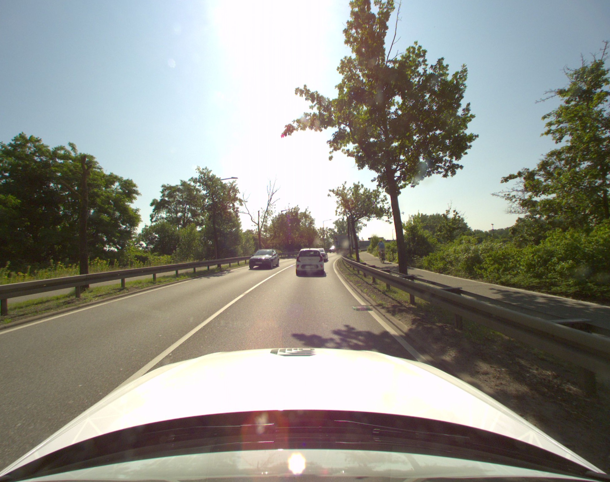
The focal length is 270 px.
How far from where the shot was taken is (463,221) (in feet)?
71.8

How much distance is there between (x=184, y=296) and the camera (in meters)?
8.42

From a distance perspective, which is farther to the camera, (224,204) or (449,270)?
(224,204)

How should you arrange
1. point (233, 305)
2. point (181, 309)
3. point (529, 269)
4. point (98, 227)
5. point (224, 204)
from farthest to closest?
point (98, 227) > point (224, 204) > point (529, 269) > point (233, 305) > point (181, 309)

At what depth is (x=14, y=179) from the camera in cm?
2046

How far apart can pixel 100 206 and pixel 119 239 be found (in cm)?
353

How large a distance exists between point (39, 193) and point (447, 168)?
28.2m

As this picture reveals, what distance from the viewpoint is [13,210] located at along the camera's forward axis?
17383mm

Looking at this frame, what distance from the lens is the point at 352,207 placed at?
19.1m

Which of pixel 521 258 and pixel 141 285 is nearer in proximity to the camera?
pixel 521 258

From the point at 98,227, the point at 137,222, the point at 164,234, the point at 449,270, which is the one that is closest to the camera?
the point at 449,270

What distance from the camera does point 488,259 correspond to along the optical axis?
974cm

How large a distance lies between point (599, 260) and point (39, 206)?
3190cm

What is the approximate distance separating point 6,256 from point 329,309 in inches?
932

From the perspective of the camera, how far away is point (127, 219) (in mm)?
25217

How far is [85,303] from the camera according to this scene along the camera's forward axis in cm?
696

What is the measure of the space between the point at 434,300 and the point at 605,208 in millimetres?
7944

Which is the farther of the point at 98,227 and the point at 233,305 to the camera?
the point at 98,227

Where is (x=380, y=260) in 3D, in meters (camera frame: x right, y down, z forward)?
(6.64, 1.70, 24.76)

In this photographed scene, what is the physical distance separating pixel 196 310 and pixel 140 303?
2.15 meters

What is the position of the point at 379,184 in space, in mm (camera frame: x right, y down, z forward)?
(2745, -2091, 10359)

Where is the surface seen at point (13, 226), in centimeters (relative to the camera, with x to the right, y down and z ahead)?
(-2266, -109, 1971)

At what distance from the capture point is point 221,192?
20.0 metres
